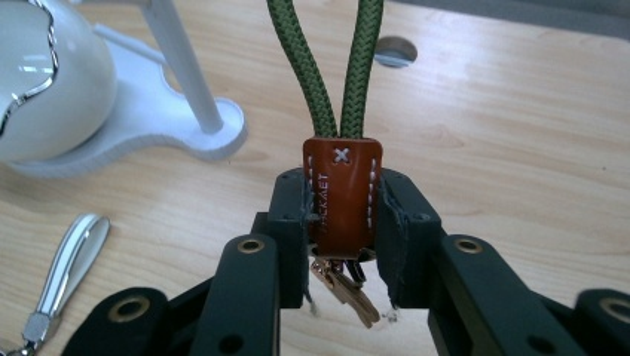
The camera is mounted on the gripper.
What's the depth to point (24, 310) in centimeters? Just the number.
22.7
Which is nearer to us in this shot, point (134, 157) or point (183, 70)?
point (183, 70)
Need depth of point (127, 270) from the camera. In centimeters, please. Just the number.
23.9
Find the distance between point (465, 200) and the camera. In centimeters, please. Just the number.
26.0
Point (42, 316): more than 15 cm from the lens or not? Answer yes or no.
yes
Looking at this photo, what's the depth of point (566, 101) in centimeters? Just the number.
30.6
Please compute the straight-line distance between point (42, 316) and point (566, 101). In centimeters, please. Just the number.
46.5
